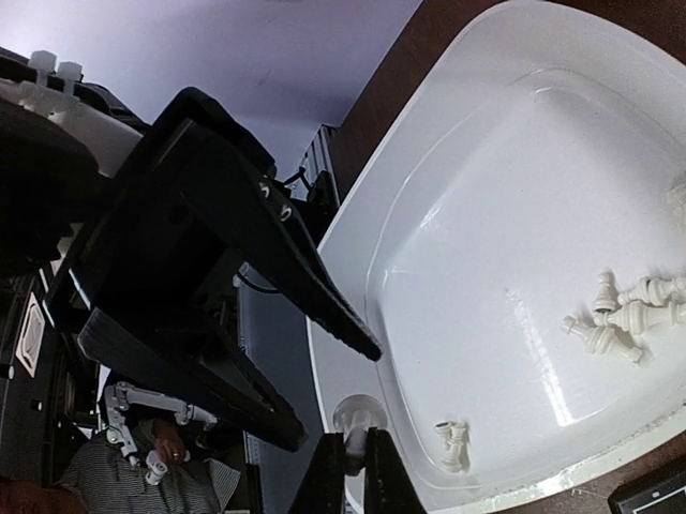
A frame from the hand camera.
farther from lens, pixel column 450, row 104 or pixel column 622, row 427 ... Pixel column 450, row 104.
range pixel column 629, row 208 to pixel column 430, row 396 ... 22.6 cm.
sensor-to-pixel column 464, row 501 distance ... 16.5 cm.
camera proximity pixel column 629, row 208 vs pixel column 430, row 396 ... Pixel column 629, row 208.
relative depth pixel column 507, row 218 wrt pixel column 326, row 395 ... -5.5 cm.
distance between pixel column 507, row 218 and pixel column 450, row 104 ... 10.3 cm.
